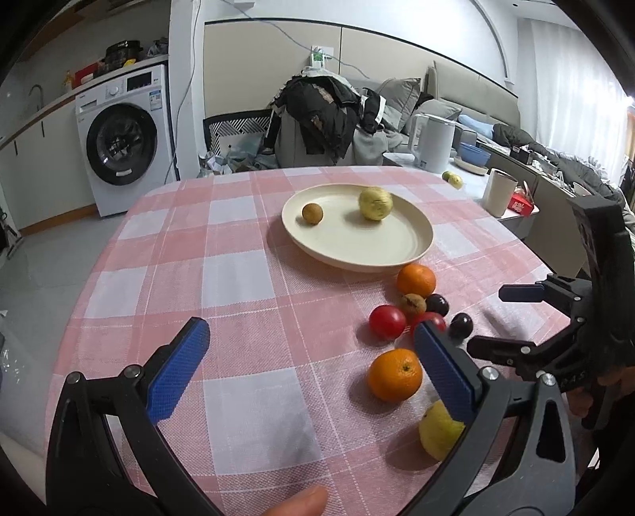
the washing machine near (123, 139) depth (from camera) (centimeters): 127.6
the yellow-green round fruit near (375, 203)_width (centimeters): 5.8
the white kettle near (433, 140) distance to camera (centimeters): 98.0
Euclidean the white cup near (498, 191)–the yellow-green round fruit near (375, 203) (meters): 0.667
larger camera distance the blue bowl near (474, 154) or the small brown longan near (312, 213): blue bowl
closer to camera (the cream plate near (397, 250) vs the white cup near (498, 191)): cream plate
